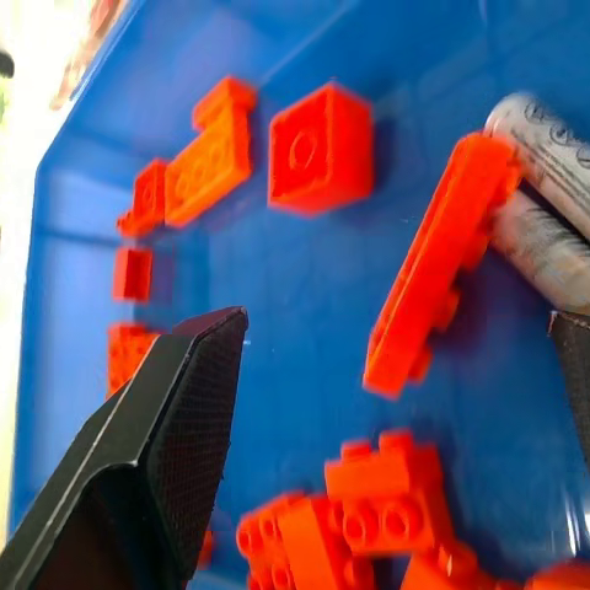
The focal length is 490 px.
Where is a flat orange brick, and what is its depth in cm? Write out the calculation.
Pixel: (440, 263)
Edge pixels: (383, 394), (500, 137)
Span in the image = sqrt((500 - 383)^2 + (394 - 137)^2) = 282 px
Physical span ≈ 7.2 cm
Distance = focal length * physical span / span in the image = 490 * 7.2 / 282 = 12.5 cm
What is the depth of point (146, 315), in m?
0.271
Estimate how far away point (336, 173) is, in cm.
15.3
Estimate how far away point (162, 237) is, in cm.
26.8
